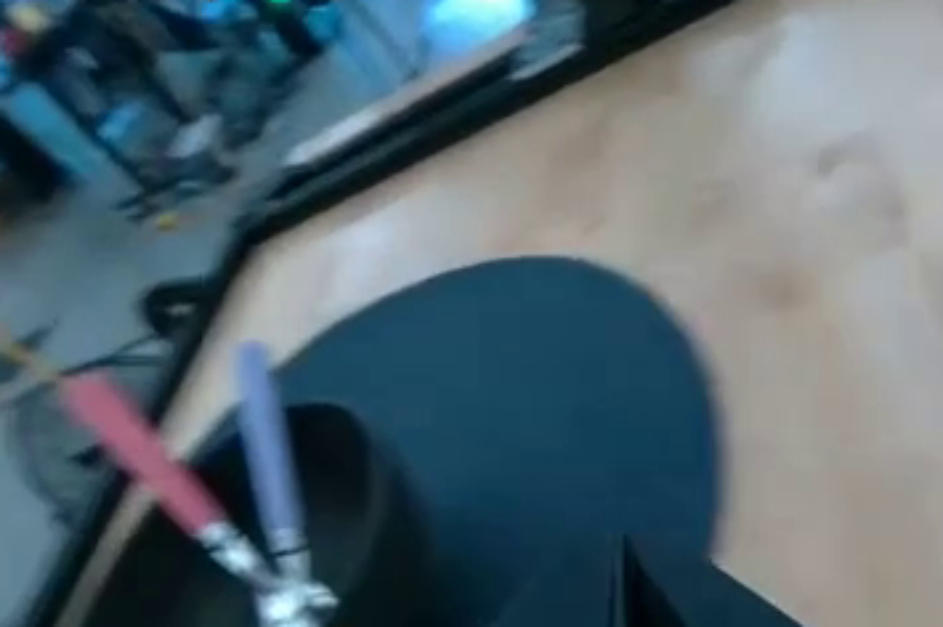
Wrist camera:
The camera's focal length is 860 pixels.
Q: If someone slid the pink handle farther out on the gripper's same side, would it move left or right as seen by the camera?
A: left
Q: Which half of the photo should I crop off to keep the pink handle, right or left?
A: right
